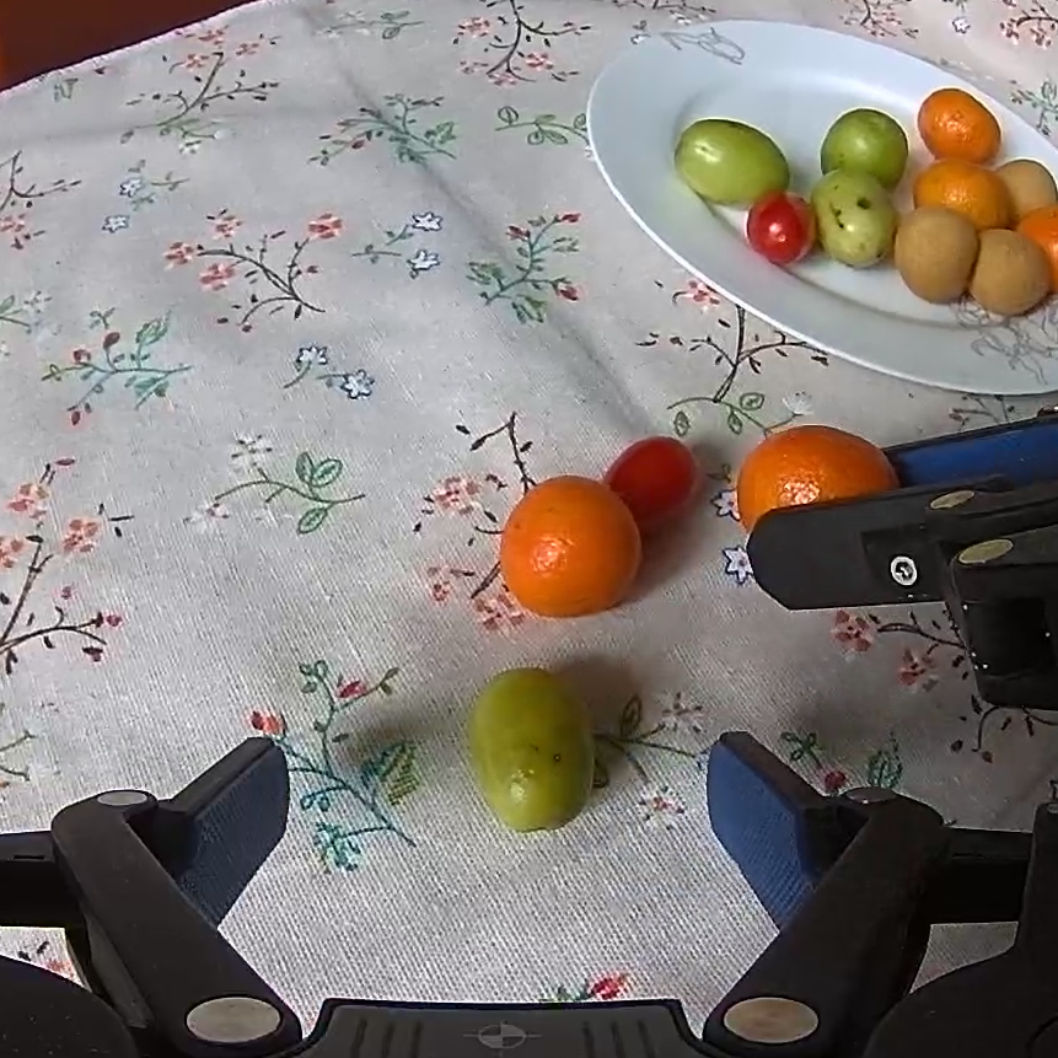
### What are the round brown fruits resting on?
The round brown fruits are resting on a white plate.

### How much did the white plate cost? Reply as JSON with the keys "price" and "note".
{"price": null, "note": "The photo can't show what the plate cost."}

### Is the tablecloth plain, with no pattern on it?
No, it isn't plain.

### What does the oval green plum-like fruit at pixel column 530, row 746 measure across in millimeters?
around 23 mm

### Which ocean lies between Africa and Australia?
The Indian Ocean lies between Africa and Australia.

